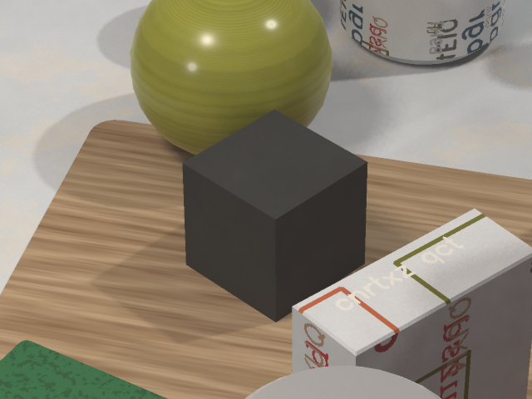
(1) Tell me the distance from the camera to the surface at <14, 189>. (Unit: millimeters) Reply in plain English.
Solution: Somewhere near 835 mm.
(2) Please tell me the depth of the block seen at <274, 214> as seen from the camera. (Unit: millimeters) Reply in plain English.
Solution: 744 mm from the camera.
(3) what is distance of the surface at <485, 41> to the camera
(Unit: millimeters) Reply in plain English.
Solution: 900 mm.
(4) From where this photo was taken, how far away is the surface at <381, 16>? (Unit: millimeters) Reply in plain English.
Solution: I'd estimate 887 mm.
(5) Let me know the depth of the surface at <231, 77>. (Unit: millimeters) Reply in plain English.
Solution: About 799 mm.
(6) For this image, is the camera closer to the surface at <280, 384> or not, when compared with the surface at <524, 237>? (Y/N)
Solution: Y
(7) Estimate the camera's range to the surface at <244, 129>. (Unit: millimeters) Reply in plain English.
Solution: The depth is 784 mm.
(8) Taking depth into account, what's the distance between the surface at <14, 189> and the block seen at <274, 214>? (Unit: millimeters) Reply in plain English.
Solution: 136 mm or so.
